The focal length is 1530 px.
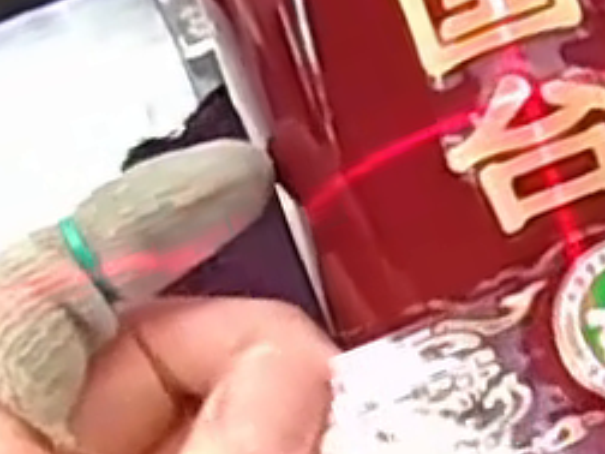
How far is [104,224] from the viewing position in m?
0.26

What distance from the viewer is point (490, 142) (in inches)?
9.44

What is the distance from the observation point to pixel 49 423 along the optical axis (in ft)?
0.82

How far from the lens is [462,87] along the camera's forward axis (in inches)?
9.51

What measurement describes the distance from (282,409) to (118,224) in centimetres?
4.3

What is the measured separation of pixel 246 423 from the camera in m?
0.24

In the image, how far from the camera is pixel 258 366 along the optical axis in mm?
244

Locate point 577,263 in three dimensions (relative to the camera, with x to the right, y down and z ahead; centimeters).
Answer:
(4.3, 0.6, 24.0)

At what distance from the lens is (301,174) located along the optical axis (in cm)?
26.8

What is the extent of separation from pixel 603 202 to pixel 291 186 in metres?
0.06

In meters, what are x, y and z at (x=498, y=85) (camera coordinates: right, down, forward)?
(0.031, -0.022, 0.239)

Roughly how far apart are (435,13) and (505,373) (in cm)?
5.8

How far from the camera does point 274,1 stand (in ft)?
0.88

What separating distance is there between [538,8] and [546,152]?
0.91 inches

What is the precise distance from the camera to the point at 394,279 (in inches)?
10.29

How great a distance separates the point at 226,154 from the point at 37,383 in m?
0.05

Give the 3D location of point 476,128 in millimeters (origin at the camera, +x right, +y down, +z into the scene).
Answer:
(27, -15, 240)
